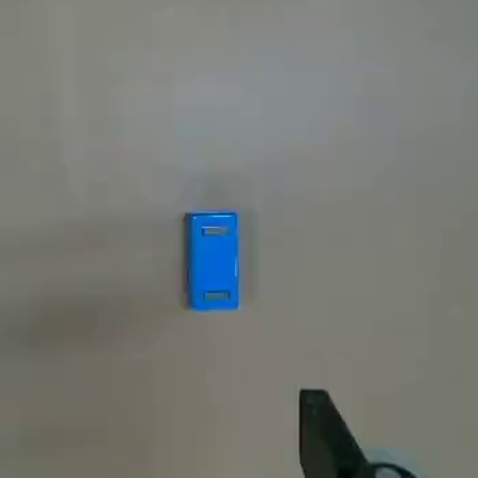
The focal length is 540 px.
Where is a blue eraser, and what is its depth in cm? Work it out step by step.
Position in the image: (214, 261)
Edge pixels: (212, 212), (212, 310)
Size in pixels = 310 - 212 = 98 px
Physical size ≈ 11.0 cm
Depth = focal length * physical size / size in pixels = 540 * 11.0 / 98 = 60.6 cm
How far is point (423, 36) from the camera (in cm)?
60.7
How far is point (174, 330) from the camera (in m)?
0.62
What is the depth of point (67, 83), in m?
0.59
